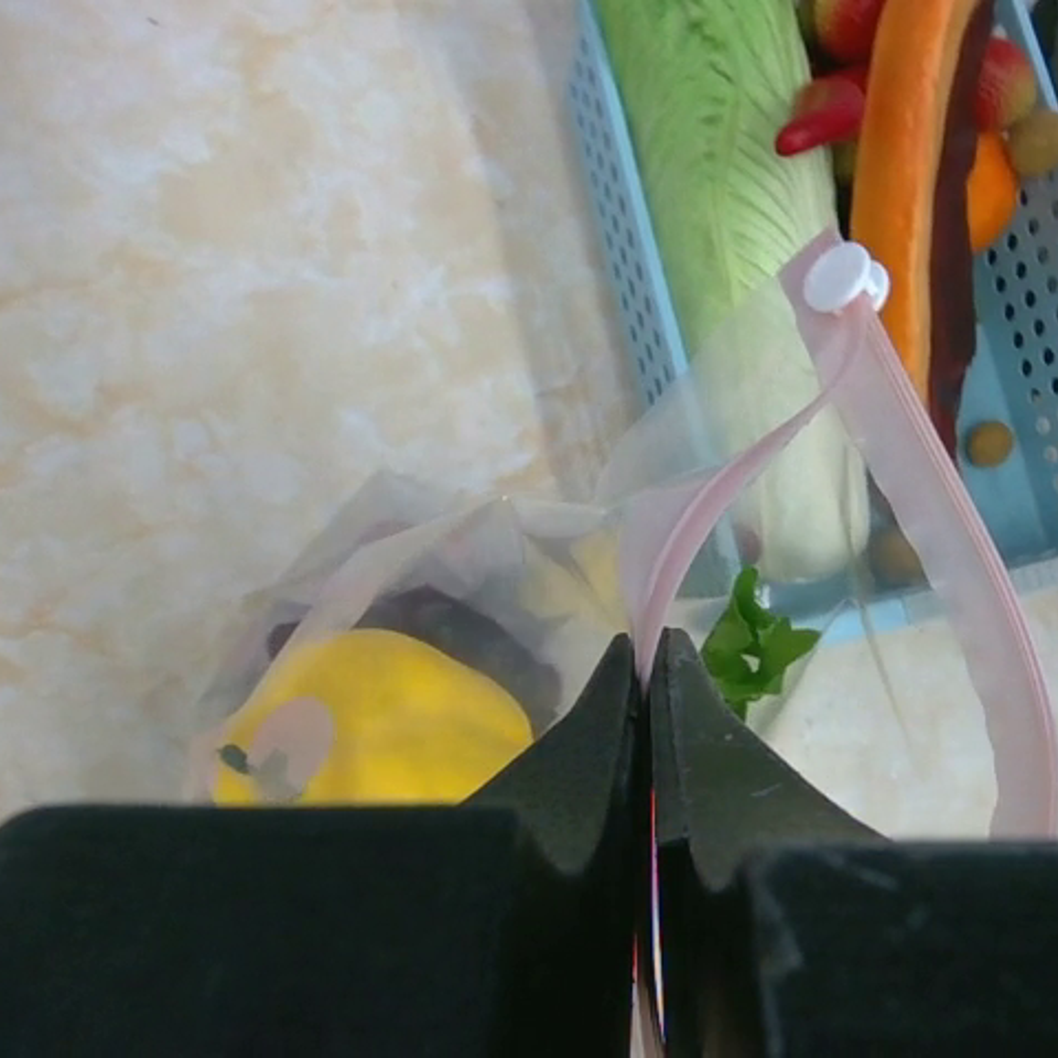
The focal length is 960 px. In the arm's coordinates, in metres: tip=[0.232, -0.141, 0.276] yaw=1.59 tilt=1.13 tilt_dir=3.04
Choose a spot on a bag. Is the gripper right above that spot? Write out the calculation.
Bag: pixel (419, 649)
Going straight down, the gripper lands at: (495, 725)
Offset right in the picture: about -0.034 m
Offset up in the picture: about 0.019 m
Picture right, in the arm's axes = (cos(yaw), sin(yaw)) = (cos(1.59), sin(1.59)) = (-0.019, 1.000)
Picture up, in the arm's axes = (-sin(yaw), cos(yaw)) = (-1.000, -0.019)
Move = offset right * picture right + offset up * picture up = -0.034 * (-0.019, 1.000) + 0.019 * (-1.000, -0.019) = (-0.018, -0.034) m
Target = tip + move = (0.232, -0.141) + (-0.018, -0.034) = (0.214, -0.175) m
Distance to move = sqrt((-0.018)^2 + (-0.034)^2) = 0.038 m
Lined up (within 0.02 m)? 0.038 >= 0.02, so no
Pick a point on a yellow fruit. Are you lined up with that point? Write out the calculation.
Yellow fruit: pixel (433, 728)
Going straight down, the gripper lands at: (495, 725)
Offset right in the picture: about -0.029 m
Offset up in the picture: about -0.005 m
Picture right, in the arm's axes = (cos(yaw), sin(yaw)) = (cos(1.59), sin(1.59)) = (-0.019, 1.000)
Picture up, in the arm's axes = (-sin(yaw), cos(yaw)) = (-1.000, -0.019)
Move = offset right * picture right + offset up * picture up = -0.029 * (-0.019, 1.000) + (-0.005) * (-1.000, -0.019) = (0.006, -0.029) m
Target = tip + move = (0.232, -0.141) + (0.006, -0.029) = (0.238, -0.170) m
Distance to move = sqrt(0.006^2 + (-0.029)^2) = 0.030 m
Lined up (within 0.02 m)? 0.030 >= 0.02, so no
